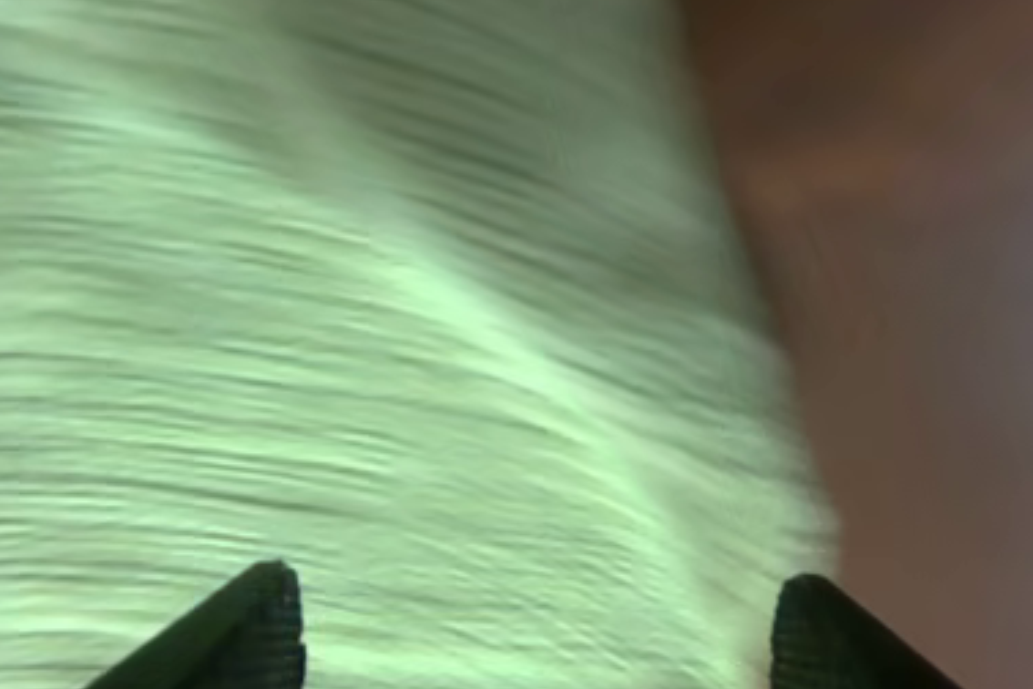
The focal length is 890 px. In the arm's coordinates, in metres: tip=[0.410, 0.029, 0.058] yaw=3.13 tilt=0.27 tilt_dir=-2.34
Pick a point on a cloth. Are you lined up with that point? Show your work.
Cloth: pixel (206, 266)
Going straight down, the gripper lands at: (464, 417)
Gap right in the picture ≈ -0.042 m
Gap up in the picture ≈ 0.029 m
Picture right, in the arm's axes = (cos(yaw), sin(yaw)) = (cos(3.13), sin(3.13)) = (-1.000, 0.012)
Picture up, in the arm's axes = (-sin(yaw), cos(yaw)) = (-0.012, -1.000)
Move = gap right * picture right + gap up * picture up = -0.042 * (-1.000, 0.012) + 0.029 * (-0.012, -1.000) = (0.042, -0.030) m
Target = tip + move = (0.410, 0.029) + (0.042, -0.030) = (0.452, -0.001) m
Length of the move = sqrt(0.042^2 + (-0.030)^2) = 0.052 m
Lined up (within 0.02 m)? 0.052 >= 0.02, so no
